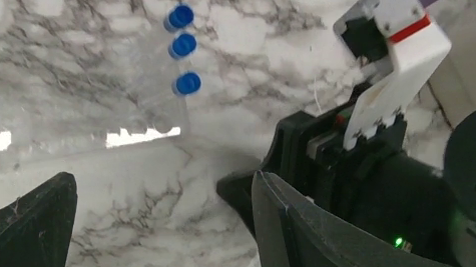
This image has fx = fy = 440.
1. What is the remaining forward travel for the fingers to reach the blue cap at (184, 42) (centimeters)? Roughly is fine. Number only.
12
2. Is the gripper's aim off the blue cap at (184, 42) by no more than 5 cm? Reply YES or NO.
YES
